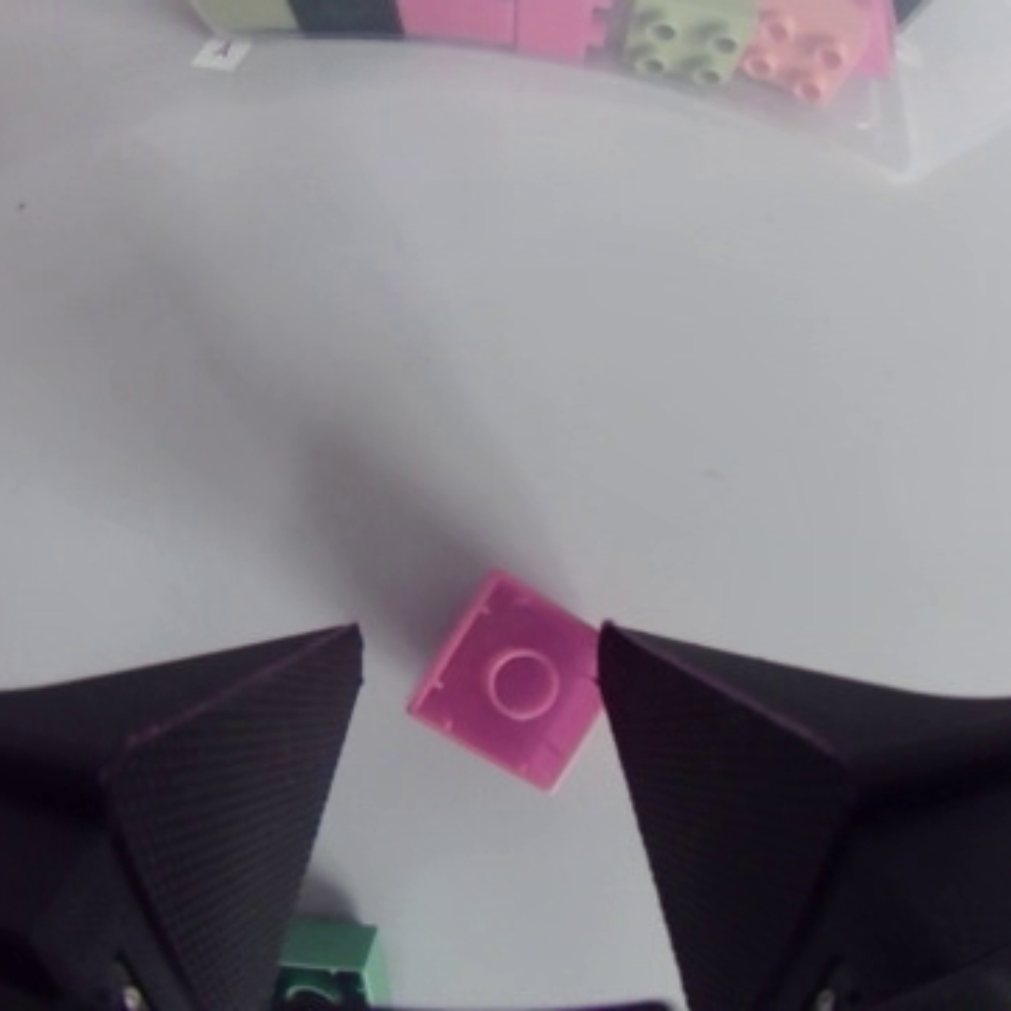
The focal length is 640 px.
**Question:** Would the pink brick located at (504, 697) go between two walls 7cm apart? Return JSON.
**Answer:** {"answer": true}

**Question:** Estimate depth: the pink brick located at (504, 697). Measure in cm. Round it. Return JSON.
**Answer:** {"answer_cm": 12}

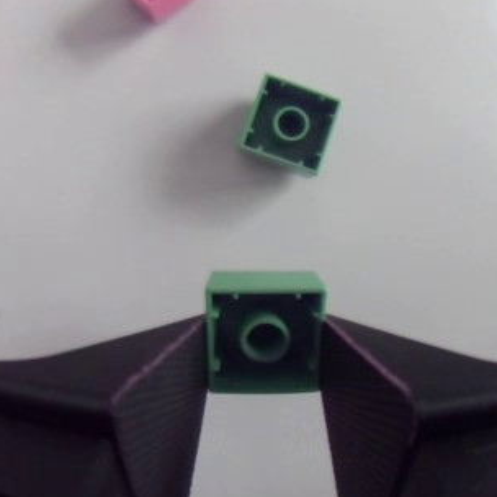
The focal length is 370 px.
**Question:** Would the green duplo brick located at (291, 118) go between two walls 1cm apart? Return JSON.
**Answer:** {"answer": false}

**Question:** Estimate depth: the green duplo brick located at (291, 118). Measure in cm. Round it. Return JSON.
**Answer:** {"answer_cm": 14}

